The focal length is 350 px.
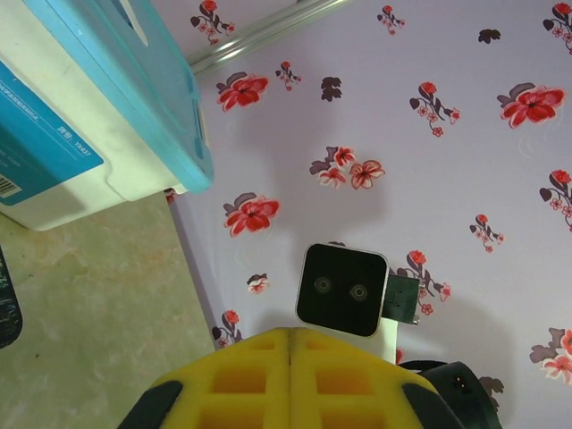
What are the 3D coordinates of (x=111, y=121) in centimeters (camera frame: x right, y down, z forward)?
(-13.1, -6.9, 26.1)

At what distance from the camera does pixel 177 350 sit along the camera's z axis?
495 mm

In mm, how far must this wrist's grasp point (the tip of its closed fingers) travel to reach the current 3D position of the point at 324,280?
91

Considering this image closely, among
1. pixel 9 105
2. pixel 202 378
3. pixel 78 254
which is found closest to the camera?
pixel 202 378

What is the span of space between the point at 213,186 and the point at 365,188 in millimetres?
314

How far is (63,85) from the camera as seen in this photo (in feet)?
0.775

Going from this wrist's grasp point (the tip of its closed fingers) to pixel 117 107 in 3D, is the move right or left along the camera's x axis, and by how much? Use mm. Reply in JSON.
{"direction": "left", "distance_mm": 116}

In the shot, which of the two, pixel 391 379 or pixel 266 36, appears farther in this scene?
pixel 266 36

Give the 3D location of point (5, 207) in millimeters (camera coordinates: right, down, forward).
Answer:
(-246, -6, 305)

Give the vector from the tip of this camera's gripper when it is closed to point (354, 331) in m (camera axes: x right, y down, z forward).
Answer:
(0.033, 0.029, 0.080)

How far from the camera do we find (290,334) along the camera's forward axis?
3.31 inches

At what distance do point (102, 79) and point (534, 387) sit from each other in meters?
0.745

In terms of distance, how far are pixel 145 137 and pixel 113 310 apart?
0.790ft

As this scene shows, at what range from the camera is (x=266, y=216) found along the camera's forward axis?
28.07 inches

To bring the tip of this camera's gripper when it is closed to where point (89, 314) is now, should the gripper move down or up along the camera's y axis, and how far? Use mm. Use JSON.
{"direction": "down", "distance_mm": 75}

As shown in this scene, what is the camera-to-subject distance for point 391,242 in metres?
0.665

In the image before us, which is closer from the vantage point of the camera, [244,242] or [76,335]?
[76,335]

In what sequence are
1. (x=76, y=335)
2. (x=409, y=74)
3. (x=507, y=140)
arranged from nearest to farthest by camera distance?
1. (x=76, y=335)
2. (x=507, y=140)
3. (x=409, y=74)

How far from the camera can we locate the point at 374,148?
699 mm

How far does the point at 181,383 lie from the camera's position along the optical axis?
0.207 feet

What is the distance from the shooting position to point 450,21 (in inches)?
28.12

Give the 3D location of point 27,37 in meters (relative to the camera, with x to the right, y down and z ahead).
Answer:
(-0.154, -0.105, 0.207)

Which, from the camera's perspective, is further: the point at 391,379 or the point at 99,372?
the point at 99,372

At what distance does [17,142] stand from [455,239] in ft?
2.133

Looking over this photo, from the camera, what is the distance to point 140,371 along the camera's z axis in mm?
403

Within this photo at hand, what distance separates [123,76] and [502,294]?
0.666 metres

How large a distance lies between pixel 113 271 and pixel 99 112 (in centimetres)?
24.5
